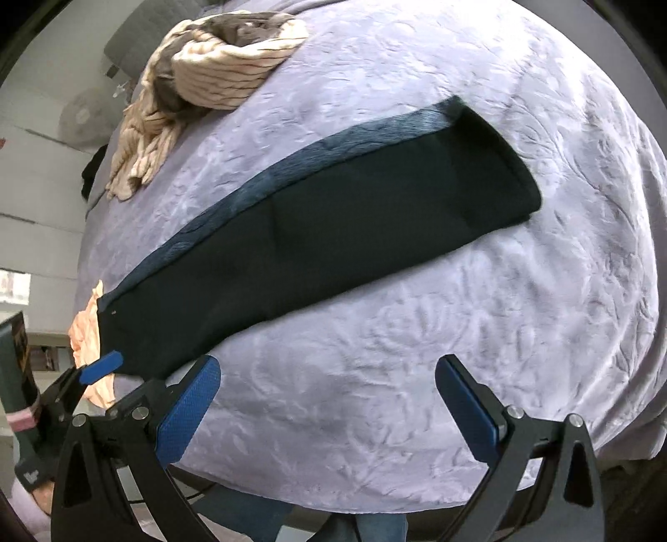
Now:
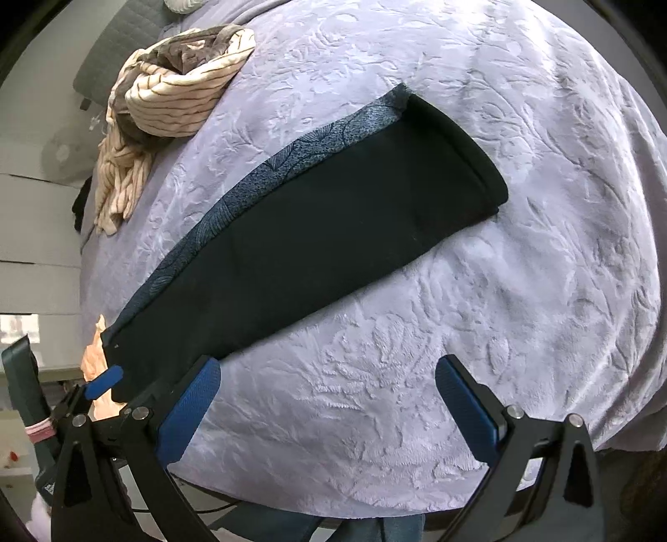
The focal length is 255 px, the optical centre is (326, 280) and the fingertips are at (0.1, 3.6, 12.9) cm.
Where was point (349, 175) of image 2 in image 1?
[403, 165]
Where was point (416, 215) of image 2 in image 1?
[462, 210]
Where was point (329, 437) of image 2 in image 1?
[354, 418]
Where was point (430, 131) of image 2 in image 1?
[479, 140]
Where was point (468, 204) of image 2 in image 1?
[508, 207]
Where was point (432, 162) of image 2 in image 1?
[480, 167]
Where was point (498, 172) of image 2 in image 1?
[535, 185]
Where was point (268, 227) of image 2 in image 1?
[316, 201]
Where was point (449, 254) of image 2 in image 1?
[487, 248]
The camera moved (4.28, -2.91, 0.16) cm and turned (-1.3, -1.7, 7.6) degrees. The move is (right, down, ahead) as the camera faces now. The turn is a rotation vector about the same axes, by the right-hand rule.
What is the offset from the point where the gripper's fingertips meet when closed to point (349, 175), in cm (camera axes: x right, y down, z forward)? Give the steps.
Same point in image 1: (403, 165)
Lens distortion: too large to triangulate
Estimated depth ≈ 20.2 cm
Right of the camera ≈ 1.9 cm
Down from the camera ≈ -8.9 cm
From the fingertips = (right, down, depth) - fingertips = (1.9, -8.9, 20.2) - (0.1, 3.6, 12.9) = (1.8, -12.5, 7.3) cm
Between the fingers? no
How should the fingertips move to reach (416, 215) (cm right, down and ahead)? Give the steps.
Same point in image 1: (462, 210)
Lens distortion: too large to triangulate
Estimated depth ≈ 17.5 cm
Right of the camera ≈ 6.6 cm
Down from the camera ≈ -4.8 cm
From the fingertips = (right, down, depth) - fingertips = (6.6, -4.8, 17.5) - (0.1, 3.6, 12.9) = (6.5, -8.4, 4.6) cm
Between the fingers? no
